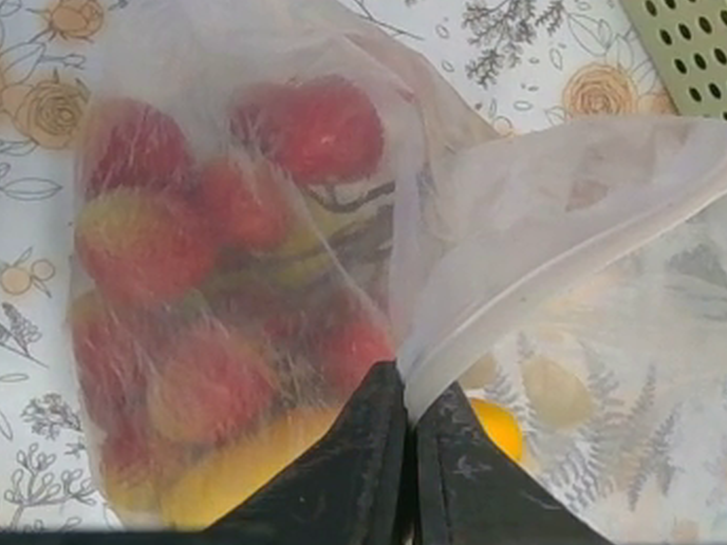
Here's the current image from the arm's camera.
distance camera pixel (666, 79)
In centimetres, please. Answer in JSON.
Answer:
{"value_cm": 42.0}
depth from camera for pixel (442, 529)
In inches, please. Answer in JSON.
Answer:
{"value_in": 3.2}
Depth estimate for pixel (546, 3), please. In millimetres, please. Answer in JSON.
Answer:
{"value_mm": 413}
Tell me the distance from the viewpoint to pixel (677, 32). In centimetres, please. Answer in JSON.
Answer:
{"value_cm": 39.3}
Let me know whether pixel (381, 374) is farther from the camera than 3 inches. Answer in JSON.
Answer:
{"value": true}
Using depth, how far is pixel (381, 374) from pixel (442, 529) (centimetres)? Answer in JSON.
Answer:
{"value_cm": 5.6}
